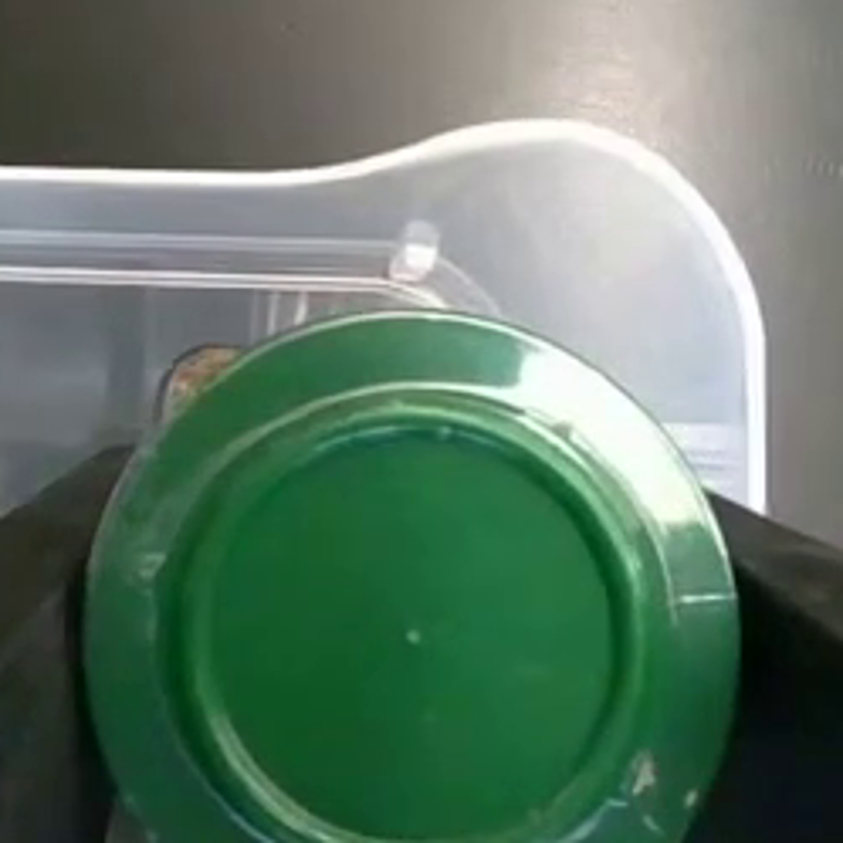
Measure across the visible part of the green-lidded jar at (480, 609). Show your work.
Physical span ≈ 4.5 cm
Opposite edges: (82, 609), (739, 609)
Apparent span = 739 - 82 = 657 px
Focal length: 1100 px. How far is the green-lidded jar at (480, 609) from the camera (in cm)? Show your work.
Depth = focal length * physical span / apparent span = 1100 * 4.5 / 657 = 7.5 cm
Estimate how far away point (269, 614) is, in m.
0.075
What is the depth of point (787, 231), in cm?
18.2
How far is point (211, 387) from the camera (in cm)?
7.9
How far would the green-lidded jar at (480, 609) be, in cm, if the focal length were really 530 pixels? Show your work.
Depth = focal length * physical span / apparent span = 530 * 4.5 / 657 = 3.6 cm
